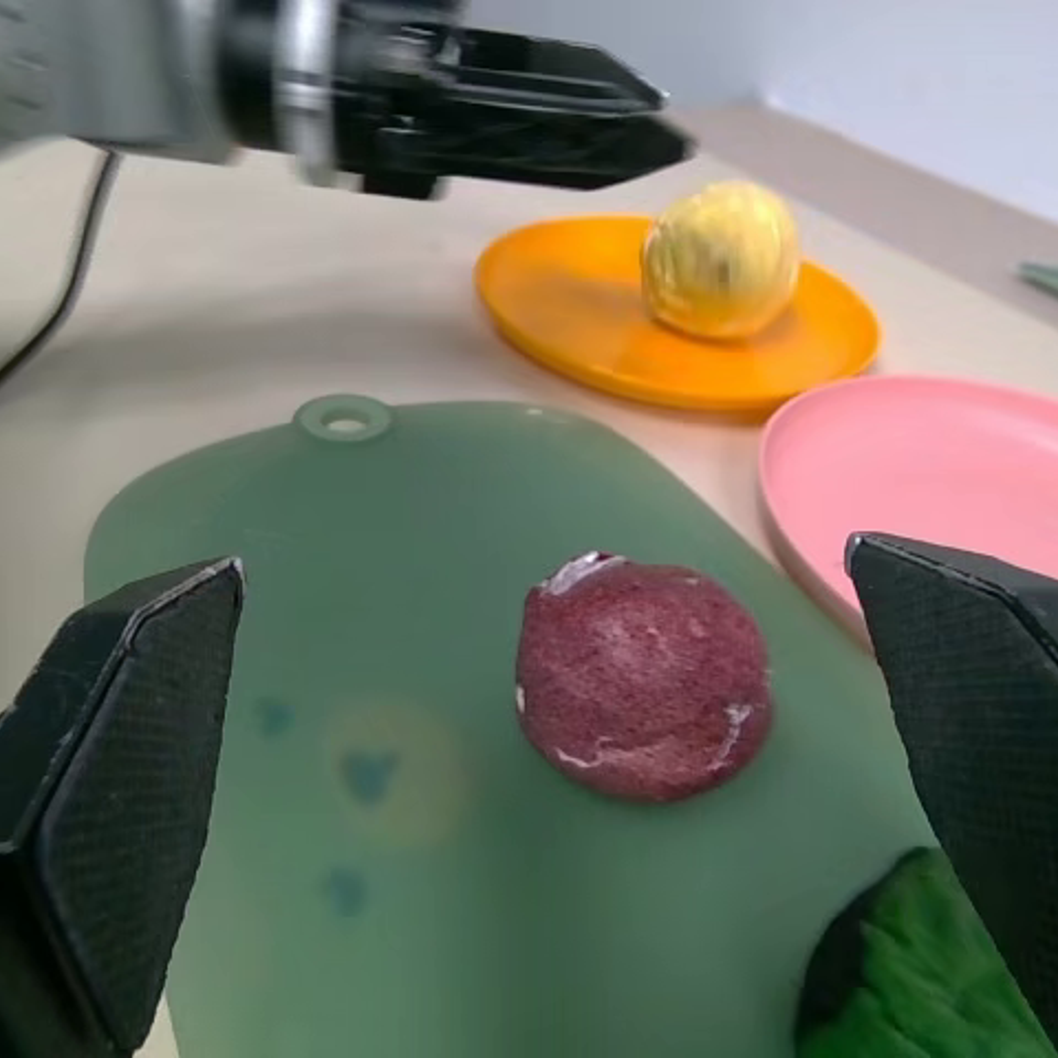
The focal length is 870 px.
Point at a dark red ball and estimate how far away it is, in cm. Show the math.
Pixel: (640, 666)
Edge pixels: (519, 663), (770, 698)
Size in the image = sqrt((770 - 519)^2 + (698 - 663)^2) = 253 px
Physical size: about 6.1 cm
Depth = focal length * physical size / size in the image = 870 * 6.1 / 253 = 21.0 cm
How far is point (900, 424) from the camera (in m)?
0.368
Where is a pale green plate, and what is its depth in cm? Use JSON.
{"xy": [415, 893], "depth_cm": 19.7}
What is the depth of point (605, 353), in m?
0.403
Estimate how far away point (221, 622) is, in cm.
9.2
